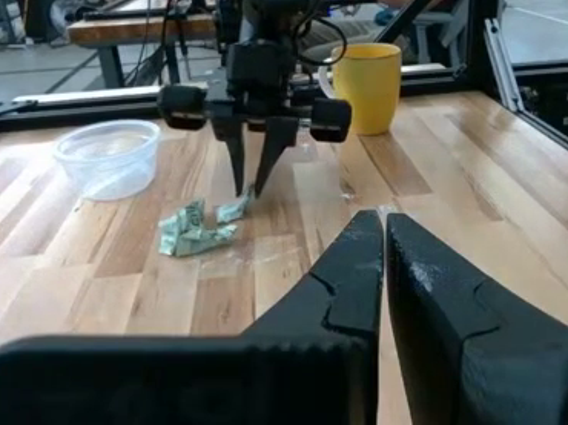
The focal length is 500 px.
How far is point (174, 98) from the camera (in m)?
0.474
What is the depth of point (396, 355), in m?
0.305
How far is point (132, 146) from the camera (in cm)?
55.2
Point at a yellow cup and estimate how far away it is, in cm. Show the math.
Position in the image: (367, 69)
Edge pixels: (359, 45), (359, 134)
Span in pixels = 134 − 45 = 89 px
Physical span ≈ 11.3 cm
Distance = focal length × physical span / span in pixels = 500 × 11.3 / 89 = 63.5 cm
